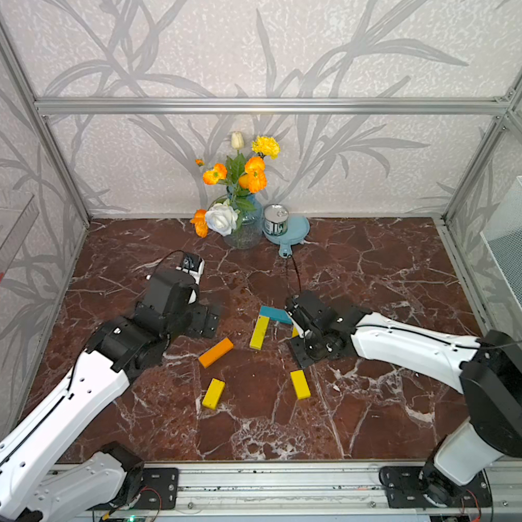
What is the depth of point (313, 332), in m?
0.689
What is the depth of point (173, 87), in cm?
94.9
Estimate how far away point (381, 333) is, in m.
0.582
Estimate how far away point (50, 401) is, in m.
0.452
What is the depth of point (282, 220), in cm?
115.2
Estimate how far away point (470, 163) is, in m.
1.113
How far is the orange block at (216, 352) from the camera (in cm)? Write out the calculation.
Edges: (200, 363), (231, 342)
True size ≈ 9.1 cm
Apparent size = √((231 - 200)² + (363 - 342)²) = 37 px
Focal length ≈ 380 px
Depth = focal length · true size / apparent size = 380 · 9.1 / 37 = 93.5 cm
